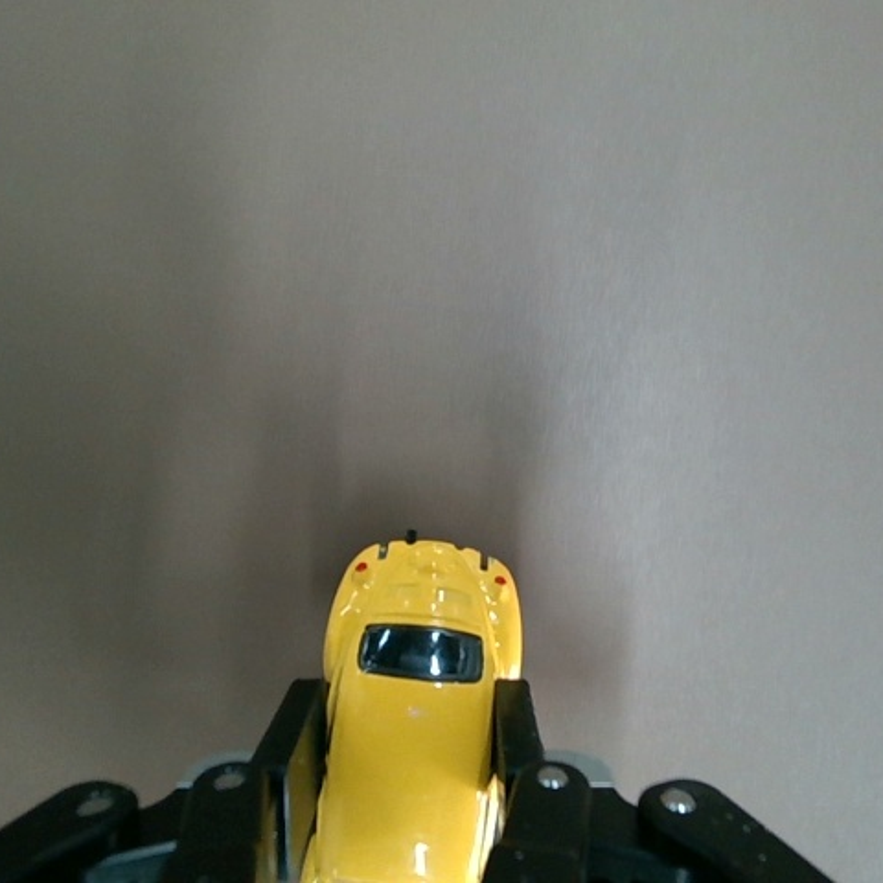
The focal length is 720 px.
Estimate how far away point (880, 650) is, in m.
0.173
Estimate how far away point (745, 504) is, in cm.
17.4
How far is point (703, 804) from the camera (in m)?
0.106
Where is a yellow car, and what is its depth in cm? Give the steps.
Position in the image: (424, 620)
Edges: (328, 706), (491, 722)
Size in the image = √((491 − 328)² + (722 − 706)²) = 164 px
Real size ≈ 3.3 cm
Depth = focal length × real size ÷ size in the image = 720 × 3.3 ÷ 164 = 14.5 cm
